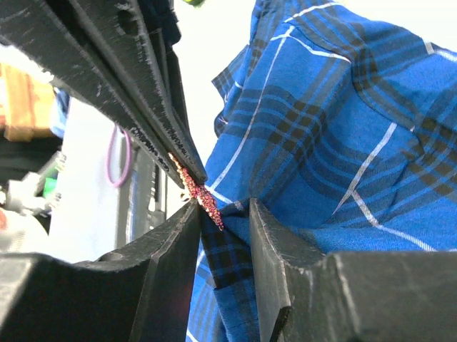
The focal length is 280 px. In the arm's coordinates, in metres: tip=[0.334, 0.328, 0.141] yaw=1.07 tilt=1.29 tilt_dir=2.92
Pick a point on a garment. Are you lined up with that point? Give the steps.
Garment: at (335, 126)
Spot straight below the gripper: (224, 203)
Gap right in the image ~ 0.040 m
Gap up in the image ~ 0.054 m
Image right, in the arm's axes = (cos(yaw), sin(yaw)) = (cos(1.07), sin(1.07)) = (0.480, 0.877)
Image up, in the arm's axes = (-sin(yaw), cos(yaw)) = (-0.877, 0.480)
Move = gap right * image right + gap up * image up = 0.040 * (0.480, 0.877) + 0.054 * (-0.877, 0.480) = (-0.028, 0.061) m
New position = tip + move = (0.334, 0.328) + (-0.028, 0.061) = (0.306, 0.389) m
Length of the move = sqrt((-0.028)**2 + 0.061**2) = 0.067 m
Lined up (within 0.02 m)? 0.067 >= 0.02, so no
